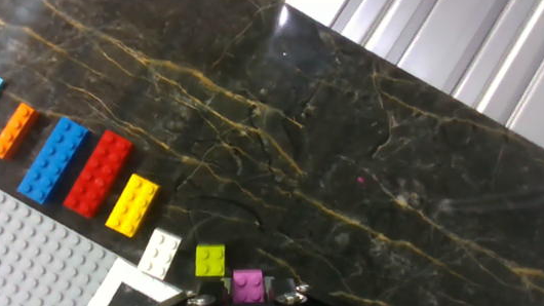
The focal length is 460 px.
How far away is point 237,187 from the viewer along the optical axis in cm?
27.4

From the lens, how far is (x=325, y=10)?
0.951ft

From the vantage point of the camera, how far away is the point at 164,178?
10.64 inches

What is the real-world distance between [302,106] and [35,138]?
0.16m

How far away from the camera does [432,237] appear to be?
0.28 meters

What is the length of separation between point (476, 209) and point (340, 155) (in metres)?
0.09

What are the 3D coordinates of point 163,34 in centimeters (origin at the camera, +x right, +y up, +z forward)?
(-6.5, 7.1, 27.7)

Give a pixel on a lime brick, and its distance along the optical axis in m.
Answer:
(209, 260), 0.261 m

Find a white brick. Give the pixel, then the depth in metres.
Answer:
[160, 253], 0.259 metres

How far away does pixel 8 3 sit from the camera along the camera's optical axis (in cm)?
26.8

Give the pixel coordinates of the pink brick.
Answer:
(247, 284)

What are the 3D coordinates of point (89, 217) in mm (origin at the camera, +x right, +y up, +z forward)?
(-104, -37, 262)

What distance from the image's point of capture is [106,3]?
0.900 ft

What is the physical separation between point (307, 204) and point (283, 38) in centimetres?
10.2

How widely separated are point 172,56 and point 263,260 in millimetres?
132

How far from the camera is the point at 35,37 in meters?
0.27

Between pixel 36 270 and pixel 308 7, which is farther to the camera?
pixel 308 7

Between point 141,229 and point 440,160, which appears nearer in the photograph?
point 141,229

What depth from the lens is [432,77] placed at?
0.29 meters
